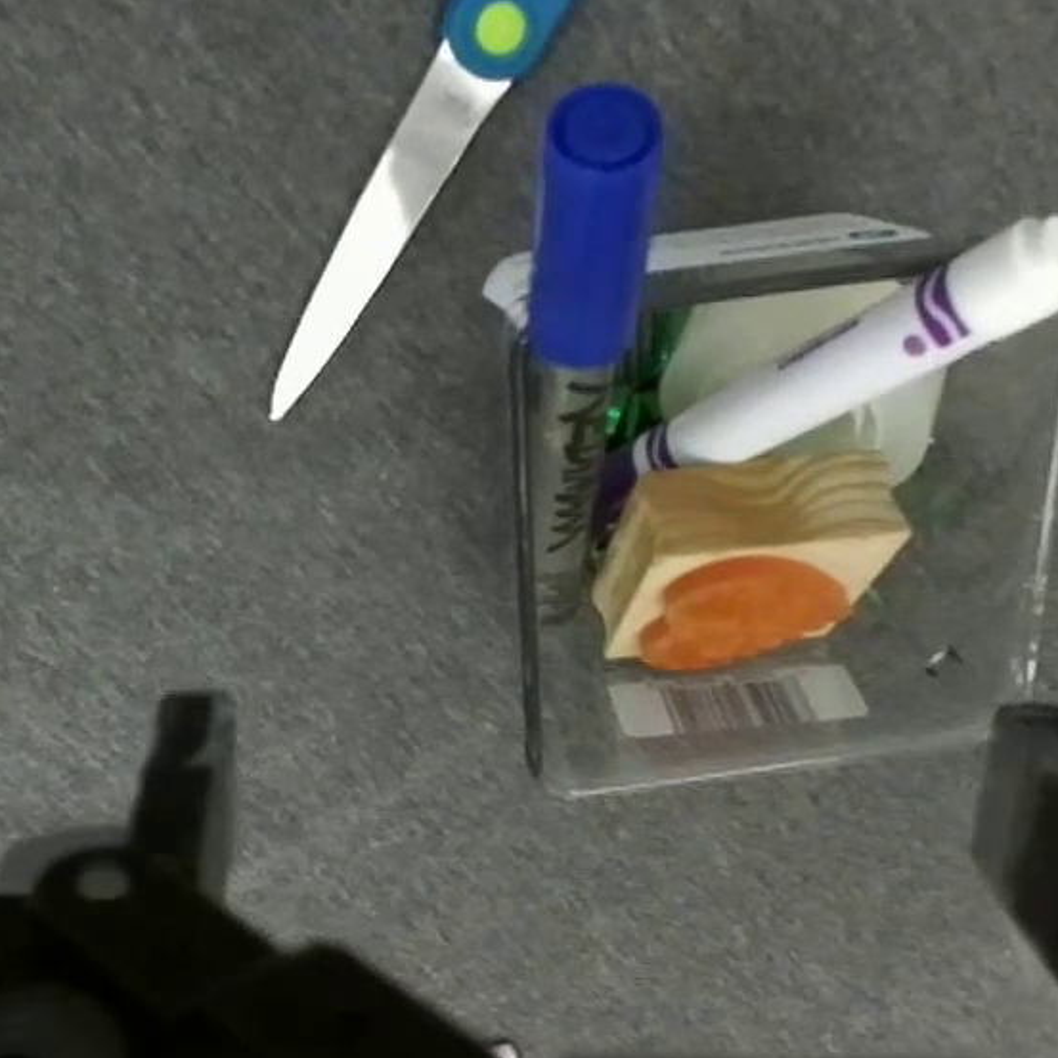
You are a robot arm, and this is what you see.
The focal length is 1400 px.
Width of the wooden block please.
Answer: 6.0 cm
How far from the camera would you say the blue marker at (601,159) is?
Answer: 18.1 cm
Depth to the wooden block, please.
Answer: 26.7 cm
